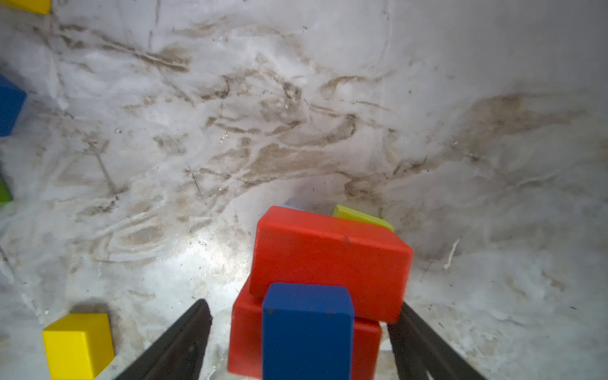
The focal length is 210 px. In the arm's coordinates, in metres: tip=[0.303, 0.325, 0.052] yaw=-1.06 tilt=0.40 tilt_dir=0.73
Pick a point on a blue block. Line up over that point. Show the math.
Blue block: pixel (309, 313)
Spot straight below the gripper: (297, 309)
Error right in the image: about 0.007 m
Error up in the image: about 0.016 m
Image right, in the arm's axes = (cos(yaw), sin(yaw)) = (cos(-1.06), sin(-1.06)) = (0.489, -0.872)
Image up, in the arm's axes = (-sin(yaw), cos(yaw)) = (0.872, 0.489)
Move = error right * image right + error up * image up = 0.007 * (0.489, -0.872) + 0.016 * (0.872, 0.489) = (0.017, 0.002) m
Target = tip + move = (0.303, 0.325) + (0.017, 0.002) = (0.320, 0.327) m
Distance to move = sqrt(0.017^2 + 0.002^2) = 0.017 m
Lined up before moving (within 0.02 m)? 0.017 < 0.02, so yes
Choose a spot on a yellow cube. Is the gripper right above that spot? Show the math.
Yellow cube: pixel (77, 338)
Spot straight below the gripper: (297, 309)
Error right in the image: about -0.133 m
Error up in the image: about -0.034 m
Image right, in the arm's axes = (cos(yaw), sin(yaw)) = (cos(-1.06), sin(-1.06)) = (0.489, -0.872)
Image up, in the arm's axes = (-sin(yaw), cos(yaw)) = (0.872, 0.489)
Move = error right * image right + error up * image up = -0.133 * (0.489, -0.872) + (-0.034) * (0.872, 0.489) = (-0.095, 0.099) m
Target = tip + move = (0.303, 0.325) + (-0.095, 0.099) = (0.208, 0.424) m
Distance to move = sqrt((-0.095)^2 + 0.099^2) = 0.137 m
Lined up (within 0.02 m)? 0.137 >= 0.02, so no
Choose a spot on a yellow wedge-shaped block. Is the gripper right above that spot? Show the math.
Yellow wedge-shaped block: pixel (345, 212)
Spot straight below the gripper: (297, 309)
Error right in the image: about 0.024 m
Error up in the image: about 0.037 m
Image right, in the arm's axes = (cos(yaw), sin(yaw)) = (cos(-1.06), sin(-1.06)) = (0.489, -0.872)
Image up, in the arm's axes = (-sin(yaw), cos(yaw)) = (0.872, 0.489)
Move = error right * image right + error up * image up = 0.024 * (0.489, -0.872) + 0.037 * (0.872, 0.489) = (0.044, -0.003) m
Target = tip + move = (0.303, 0.325) + (0.044, -0.003) = (0.347, 0.322) m
Distance to move = sqrt(0.044^2 + (-0.003)^2) = 0.044 m
Lined up (within 0.02 m)? 0.044 >= 0.02, so no
